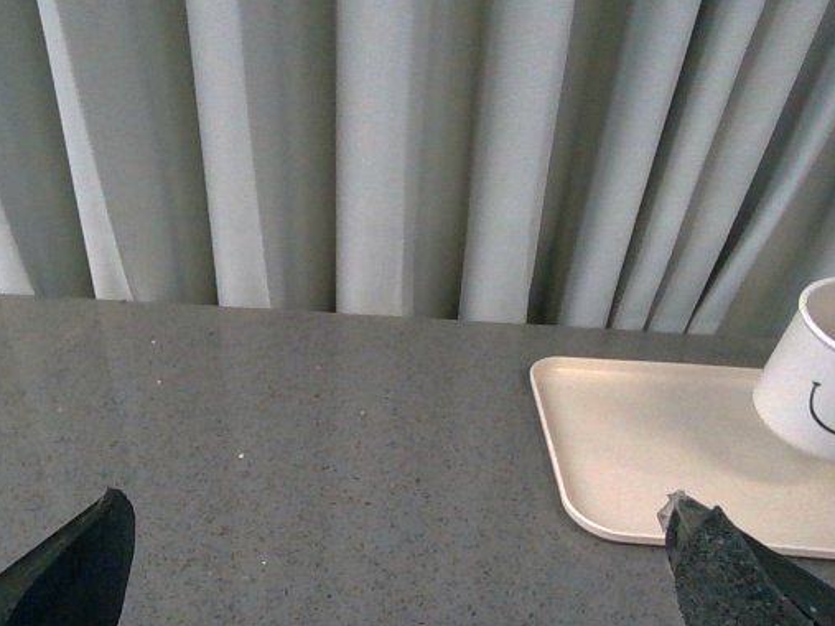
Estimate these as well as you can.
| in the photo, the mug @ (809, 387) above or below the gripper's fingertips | Above. |
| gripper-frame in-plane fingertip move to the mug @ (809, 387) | 274 mm to the right, 130 mm down. |
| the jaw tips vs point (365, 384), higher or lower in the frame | Lower. |
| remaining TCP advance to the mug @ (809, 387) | 255 mm. |
